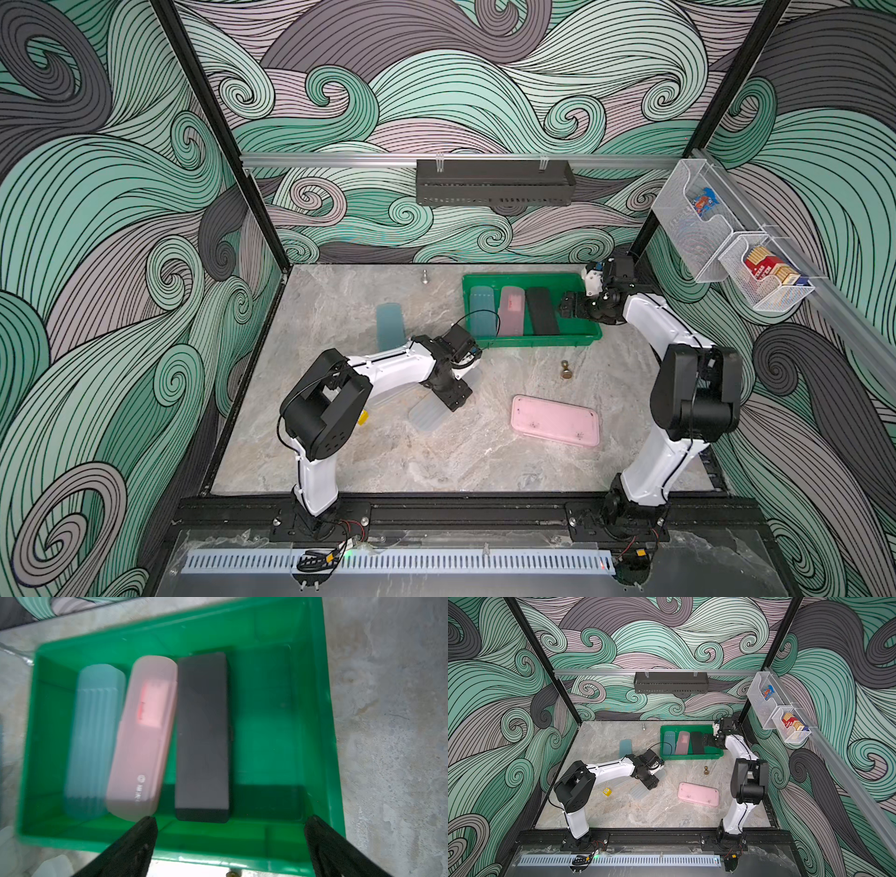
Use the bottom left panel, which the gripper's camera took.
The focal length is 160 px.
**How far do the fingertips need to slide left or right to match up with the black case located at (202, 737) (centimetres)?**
left by 3.1

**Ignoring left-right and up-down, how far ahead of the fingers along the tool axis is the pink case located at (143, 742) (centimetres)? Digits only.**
13.1

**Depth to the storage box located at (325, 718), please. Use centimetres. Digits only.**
13.1

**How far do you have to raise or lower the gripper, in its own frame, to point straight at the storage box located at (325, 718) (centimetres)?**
up by 4.1

